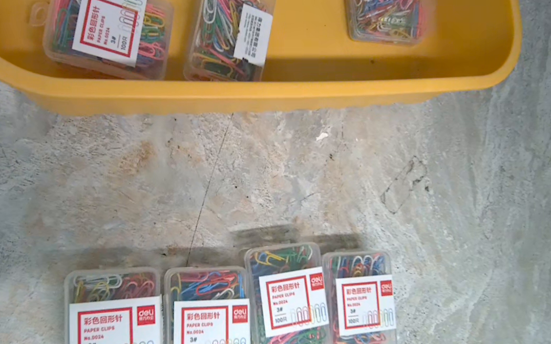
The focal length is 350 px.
### For my depth test, please say which of point 306,151 and point 215,54 is the farther object. Answer in JSON.
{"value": "point 306,151"}

### From the camera, how far is point 420,118? In centimeters, please. Answer in JSON.
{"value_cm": 33.1}

### distance from camera to point 16,267? In centimeters, please. Answer in JSON.
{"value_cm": 18.2}

### How far away from the viewer does point 9,46 sit? In centimeters, please. Answer in JSON.
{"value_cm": 19.9}

### How distant is point 16,267 from point 162,260? In centimeters, please. Answer in JSON.
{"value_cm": 8.4}

